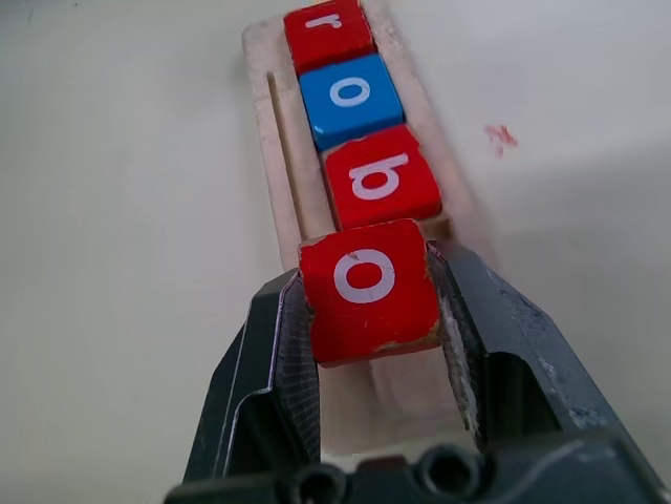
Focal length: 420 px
- How far is the point at (367,412) from where the picture was taken, in inches? Answer in JSON.
- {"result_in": 4.2}
- For this image, determine the depth of the point at (296,420). In inches, please. Answer in JSON.
- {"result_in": 2.6}
- Of the point at (440,284) and the point at (263,263), which sits deeper in the scene? Answer in JSON.
- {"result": "point at (263,263)"}
- What's the depth to the point at (347,298), in inches? Answer in JSON.
- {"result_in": 3.8}
- Taking the point at (294,432) as the reference, how far behind it is the point at (416,56) in depth, in inches? Answer in JSON.
- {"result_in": 3.5}
